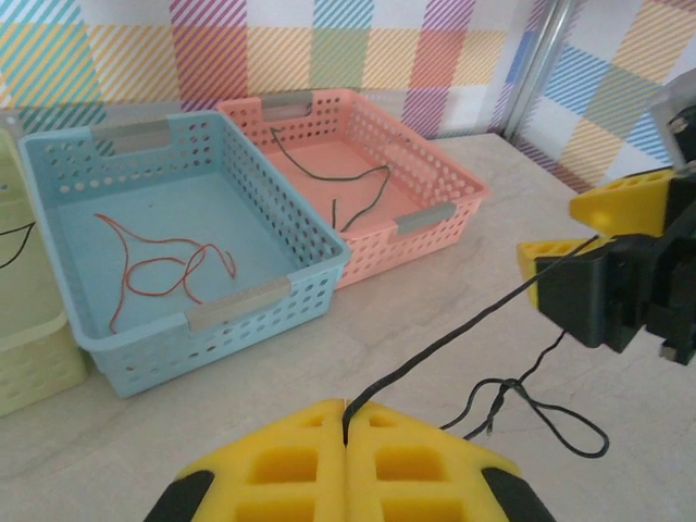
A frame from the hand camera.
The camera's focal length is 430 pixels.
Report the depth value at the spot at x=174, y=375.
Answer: 33.7cm.
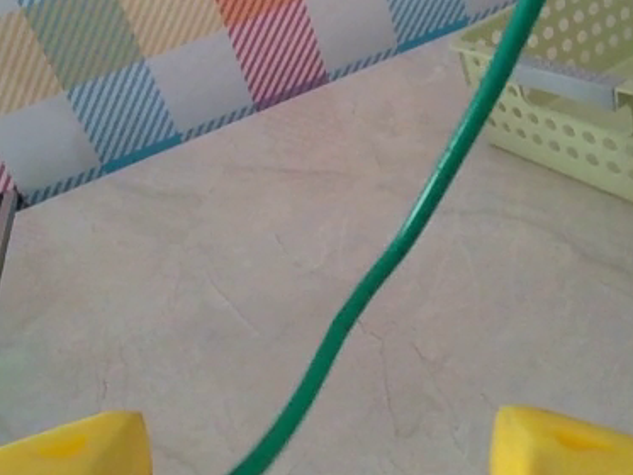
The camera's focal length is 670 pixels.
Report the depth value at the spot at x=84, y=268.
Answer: 50.2cm.
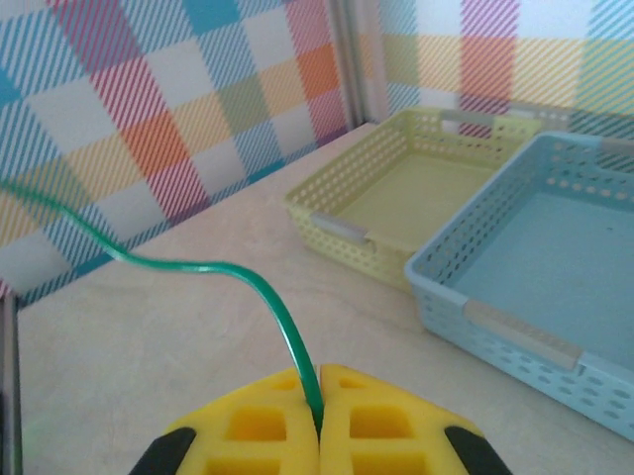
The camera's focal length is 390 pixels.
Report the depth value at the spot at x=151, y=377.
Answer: 42.1cm.
